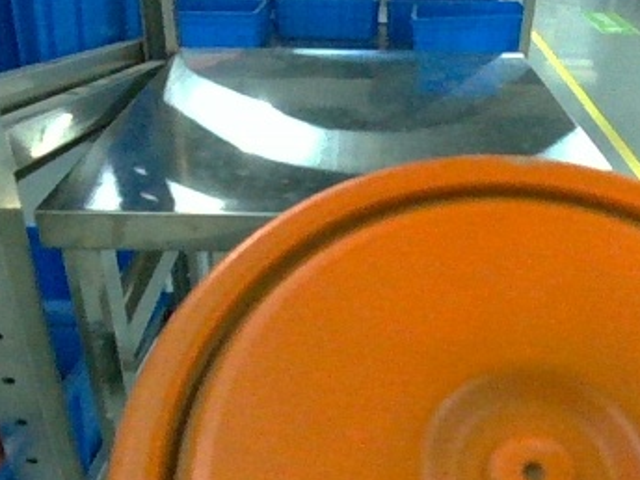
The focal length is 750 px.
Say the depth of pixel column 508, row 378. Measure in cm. That's 13.7 cm.
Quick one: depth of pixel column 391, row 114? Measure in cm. I'd say 92.6 cm.
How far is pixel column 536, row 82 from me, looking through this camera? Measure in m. 1.045 m, roughly.
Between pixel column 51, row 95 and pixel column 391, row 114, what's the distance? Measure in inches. Estimated: 15.5 in.
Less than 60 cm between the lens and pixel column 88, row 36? no
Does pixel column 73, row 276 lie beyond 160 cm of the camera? no
